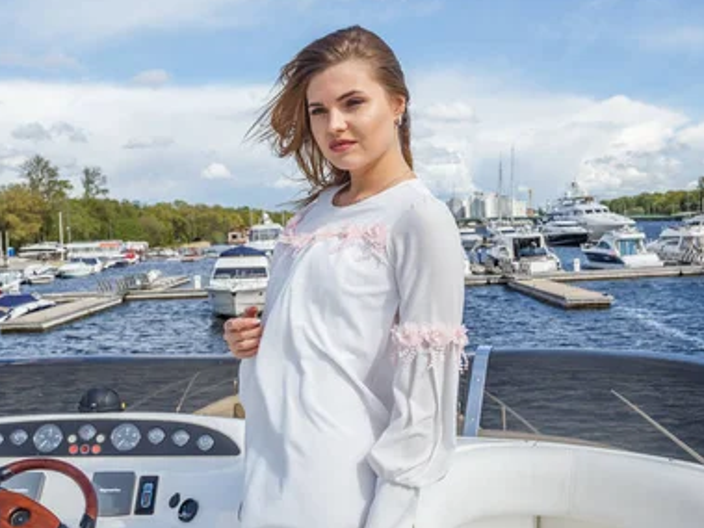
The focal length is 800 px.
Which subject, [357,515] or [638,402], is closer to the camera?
[357,515]

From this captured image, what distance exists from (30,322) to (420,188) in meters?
33.1

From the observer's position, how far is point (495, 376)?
274 centimetres

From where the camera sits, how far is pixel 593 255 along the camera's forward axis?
46.8 metres

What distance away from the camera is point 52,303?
36974 mm

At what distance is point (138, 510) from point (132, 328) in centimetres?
3037

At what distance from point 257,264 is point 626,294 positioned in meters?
17.0

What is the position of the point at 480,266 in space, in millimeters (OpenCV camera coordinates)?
(7221, 145, 45472)

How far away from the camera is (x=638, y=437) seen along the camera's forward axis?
255cm

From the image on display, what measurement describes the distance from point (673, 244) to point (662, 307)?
16.3 metres

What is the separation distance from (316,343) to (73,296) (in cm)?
4167

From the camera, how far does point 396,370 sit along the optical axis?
1264 millimetres

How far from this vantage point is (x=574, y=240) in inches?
2821

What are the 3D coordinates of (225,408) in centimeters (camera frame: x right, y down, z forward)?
(-47, 54, 298)

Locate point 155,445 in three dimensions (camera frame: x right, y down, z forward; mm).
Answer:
(-621, 571, 2509)

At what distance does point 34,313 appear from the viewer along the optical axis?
34.3 m

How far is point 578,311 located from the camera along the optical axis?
103 ft

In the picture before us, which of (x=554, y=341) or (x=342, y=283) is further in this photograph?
(x=554, y=341)

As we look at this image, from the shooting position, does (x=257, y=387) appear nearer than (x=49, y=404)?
Yes

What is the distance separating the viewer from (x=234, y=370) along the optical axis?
117 inches

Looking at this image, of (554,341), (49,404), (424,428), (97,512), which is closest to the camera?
(424,428)

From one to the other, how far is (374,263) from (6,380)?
201 cm

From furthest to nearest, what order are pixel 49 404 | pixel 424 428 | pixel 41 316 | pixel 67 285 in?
1. pixel 67 285
2. pixel 41 316
3. pixel 49 404
4. pixel 424 428
